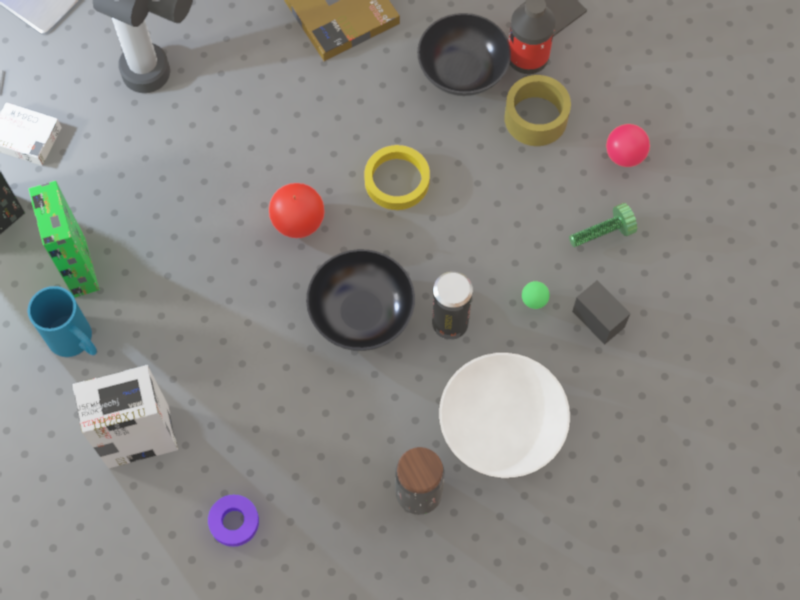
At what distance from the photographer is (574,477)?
6.283ft

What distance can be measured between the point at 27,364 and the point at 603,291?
0.83 meters

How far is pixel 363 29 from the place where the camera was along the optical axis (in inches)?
85.30

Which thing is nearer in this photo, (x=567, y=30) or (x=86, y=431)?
(x=86, y=431)

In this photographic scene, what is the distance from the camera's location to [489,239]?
205.4cm

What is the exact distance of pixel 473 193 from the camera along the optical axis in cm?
208.3

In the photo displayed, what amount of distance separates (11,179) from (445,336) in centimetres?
70.8

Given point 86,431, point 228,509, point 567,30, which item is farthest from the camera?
point 567,30

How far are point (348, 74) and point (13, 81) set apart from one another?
526 millimetres

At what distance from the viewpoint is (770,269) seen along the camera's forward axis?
2.03 meters

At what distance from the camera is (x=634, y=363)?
1979 mm

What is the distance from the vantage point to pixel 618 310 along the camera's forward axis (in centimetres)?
195.0

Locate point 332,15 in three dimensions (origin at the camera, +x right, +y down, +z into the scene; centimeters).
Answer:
(-10.7, -45.0, 217.7)

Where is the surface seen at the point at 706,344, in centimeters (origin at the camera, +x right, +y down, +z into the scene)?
(44.3, 6.4, 198.9)

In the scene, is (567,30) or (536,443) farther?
(567,30)

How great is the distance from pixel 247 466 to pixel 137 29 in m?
0.66

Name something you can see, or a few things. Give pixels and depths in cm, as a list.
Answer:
- box (63, 239): 185.1 cm

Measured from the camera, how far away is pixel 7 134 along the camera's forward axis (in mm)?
2093
